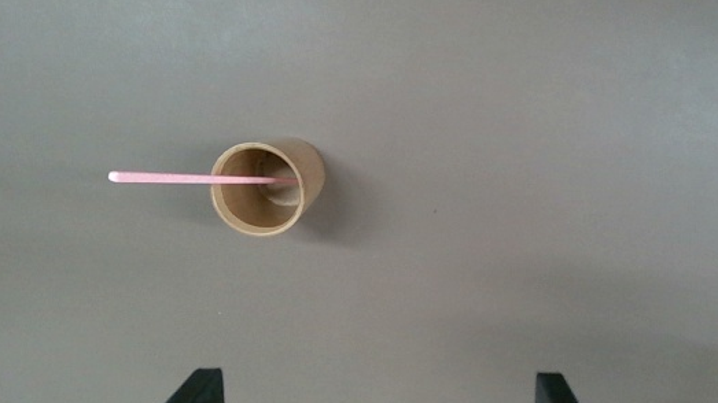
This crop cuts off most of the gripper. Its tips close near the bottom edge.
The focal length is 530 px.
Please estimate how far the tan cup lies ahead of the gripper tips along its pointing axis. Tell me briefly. 361 millimetres forward.
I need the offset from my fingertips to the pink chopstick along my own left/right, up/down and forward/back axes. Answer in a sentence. Travel 196 millimetres to the left, 46 millimetres up and 212 millimetres forward.
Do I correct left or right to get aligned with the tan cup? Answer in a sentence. I'm going with left.
